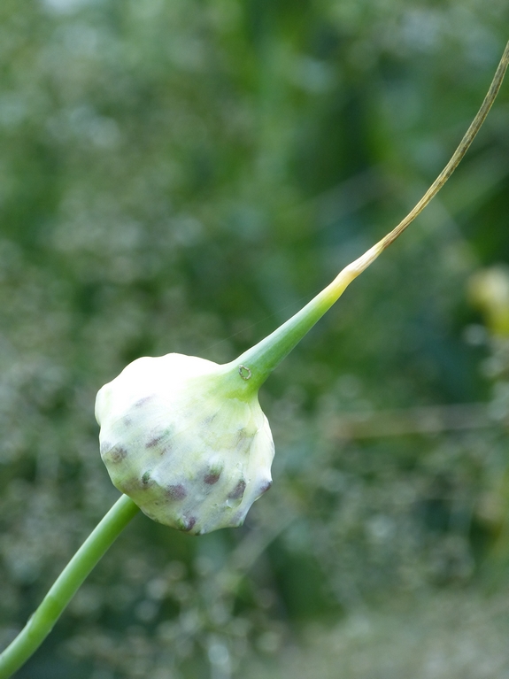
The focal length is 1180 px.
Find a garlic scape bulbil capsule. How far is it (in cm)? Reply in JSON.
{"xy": [199, 427], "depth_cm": 21.0}
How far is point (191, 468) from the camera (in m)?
0.208
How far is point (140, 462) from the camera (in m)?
0.208
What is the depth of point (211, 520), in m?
0.212
